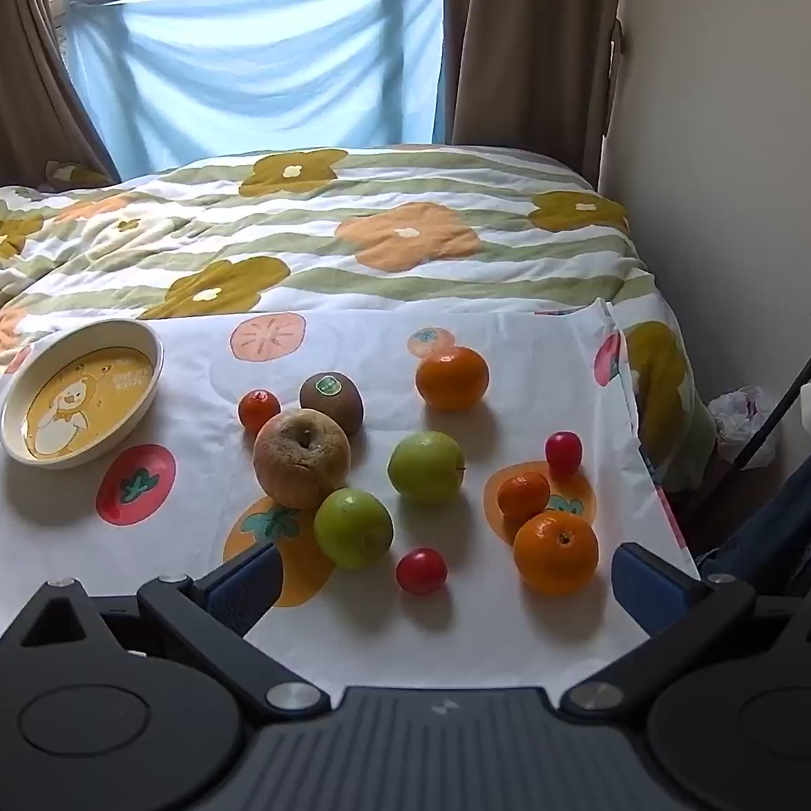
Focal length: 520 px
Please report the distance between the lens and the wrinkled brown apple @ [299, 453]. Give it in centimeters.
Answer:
34.5 cm
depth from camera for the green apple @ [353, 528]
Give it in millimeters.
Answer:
325 mm
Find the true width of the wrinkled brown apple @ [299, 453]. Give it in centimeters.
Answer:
6.9 cm
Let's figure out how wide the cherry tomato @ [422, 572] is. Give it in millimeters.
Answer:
33 mm
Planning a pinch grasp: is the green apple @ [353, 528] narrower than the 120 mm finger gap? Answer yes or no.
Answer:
Yes
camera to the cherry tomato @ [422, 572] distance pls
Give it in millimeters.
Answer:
328 mm
